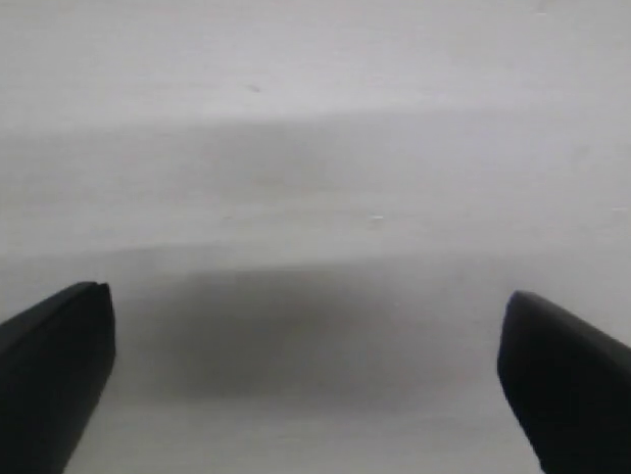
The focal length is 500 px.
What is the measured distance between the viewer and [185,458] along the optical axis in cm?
19.3

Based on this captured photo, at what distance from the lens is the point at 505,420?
0.199 metres

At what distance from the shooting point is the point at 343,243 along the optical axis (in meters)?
0.186

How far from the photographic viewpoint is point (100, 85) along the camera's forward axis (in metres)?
0.170

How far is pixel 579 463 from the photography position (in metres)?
0.084

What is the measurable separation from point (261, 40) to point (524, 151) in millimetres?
103

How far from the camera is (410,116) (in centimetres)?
17.9

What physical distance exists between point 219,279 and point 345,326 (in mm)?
50

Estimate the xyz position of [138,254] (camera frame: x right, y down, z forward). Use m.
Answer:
(-0.063, 0.006, 0.179)

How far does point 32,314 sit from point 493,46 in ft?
0.545

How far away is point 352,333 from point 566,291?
8.3 centimetres

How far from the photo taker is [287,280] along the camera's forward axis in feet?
0.614

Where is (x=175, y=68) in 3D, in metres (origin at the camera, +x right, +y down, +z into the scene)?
(-0.048, -0.058, 0.171)

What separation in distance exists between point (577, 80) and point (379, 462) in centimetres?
16.1

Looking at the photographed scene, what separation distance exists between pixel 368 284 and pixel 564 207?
0.079m

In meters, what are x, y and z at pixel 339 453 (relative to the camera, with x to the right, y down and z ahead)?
(0.009, 0.082, 0.197)

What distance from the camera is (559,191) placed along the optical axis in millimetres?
188

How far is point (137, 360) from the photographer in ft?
0.611
